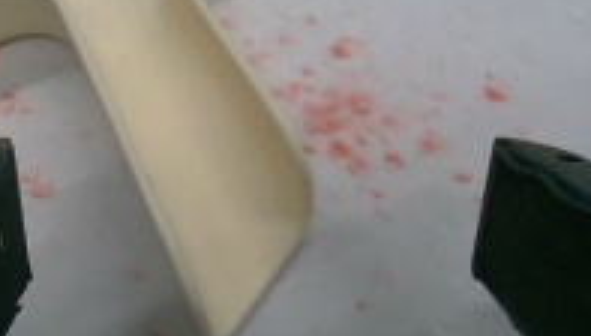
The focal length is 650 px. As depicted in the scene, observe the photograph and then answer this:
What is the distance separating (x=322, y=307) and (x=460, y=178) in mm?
38

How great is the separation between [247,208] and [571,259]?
0.059 meters

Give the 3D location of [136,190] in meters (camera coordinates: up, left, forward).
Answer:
(-0.005, 0.032, 0.128)

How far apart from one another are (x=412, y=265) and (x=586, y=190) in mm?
39

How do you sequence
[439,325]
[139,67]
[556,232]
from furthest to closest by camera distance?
[139,67]
[439,325]
[556,232]

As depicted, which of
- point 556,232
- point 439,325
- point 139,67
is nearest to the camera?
point 556,232

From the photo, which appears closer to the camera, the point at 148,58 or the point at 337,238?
the point at 337,238

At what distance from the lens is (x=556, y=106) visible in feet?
0.457

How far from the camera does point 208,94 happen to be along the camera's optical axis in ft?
0.458

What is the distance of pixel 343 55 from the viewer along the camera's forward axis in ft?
0.476

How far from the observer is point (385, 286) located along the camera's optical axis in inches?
4.69

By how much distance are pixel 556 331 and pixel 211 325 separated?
55 millimetres

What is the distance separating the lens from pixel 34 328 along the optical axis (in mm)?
113

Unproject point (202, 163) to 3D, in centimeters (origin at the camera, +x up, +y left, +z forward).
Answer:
(0.1, 1.9, 13.1)

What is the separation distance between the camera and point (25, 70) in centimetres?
14.2

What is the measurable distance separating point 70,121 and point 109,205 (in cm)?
2.3

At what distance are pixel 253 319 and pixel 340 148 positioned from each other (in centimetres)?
3.9

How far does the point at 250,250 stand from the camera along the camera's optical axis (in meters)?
0.122

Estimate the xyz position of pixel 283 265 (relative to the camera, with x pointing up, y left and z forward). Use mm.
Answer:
(-18, 3, 120)

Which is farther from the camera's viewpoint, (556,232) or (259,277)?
(259,277)

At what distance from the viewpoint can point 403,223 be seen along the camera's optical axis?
12.5 centimetres

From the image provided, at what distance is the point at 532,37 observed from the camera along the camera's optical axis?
148 mm

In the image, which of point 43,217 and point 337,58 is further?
point 337,58
